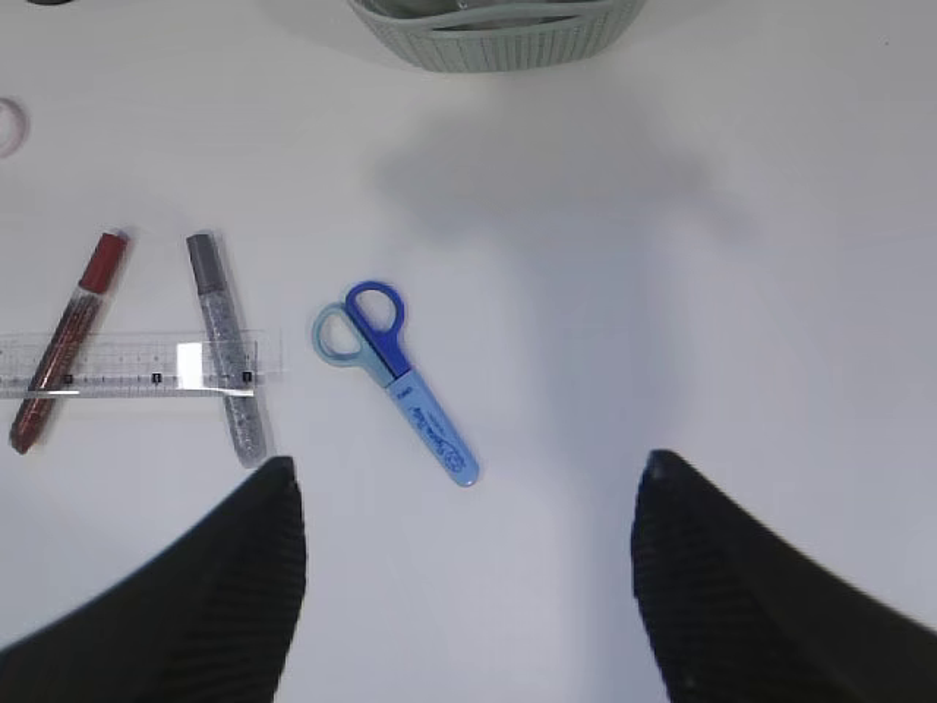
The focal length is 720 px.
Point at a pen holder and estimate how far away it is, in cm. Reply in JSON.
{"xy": [516, 35], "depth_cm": 32.4}
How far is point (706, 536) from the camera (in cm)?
9.0
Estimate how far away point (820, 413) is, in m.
0.370
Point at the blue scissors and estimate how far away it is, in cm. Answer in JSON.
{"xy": [378, 355], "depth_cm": 38.8}
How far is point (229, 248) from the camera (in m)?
0.405
